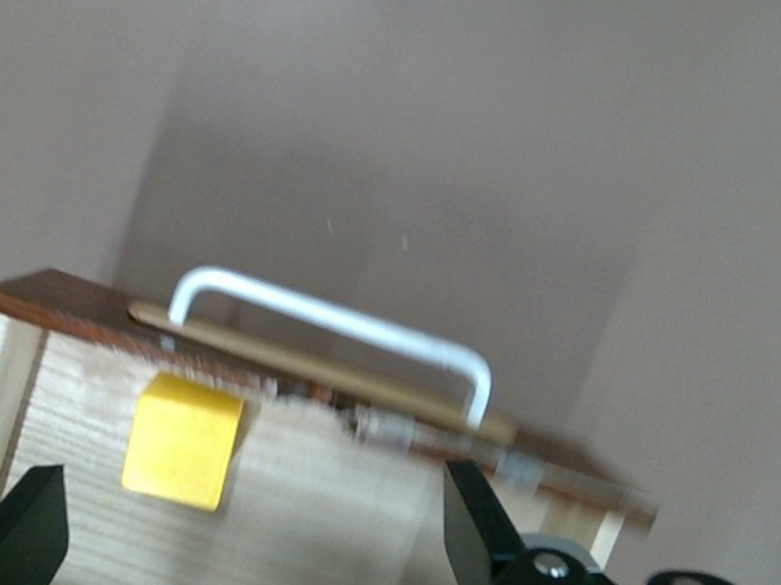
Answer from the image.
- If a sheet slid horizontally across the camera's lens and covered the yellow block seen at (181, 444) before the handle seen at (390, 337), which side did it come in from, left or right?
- left
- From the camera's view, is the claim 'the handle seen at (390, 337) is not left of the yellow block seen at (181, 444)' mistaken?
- no
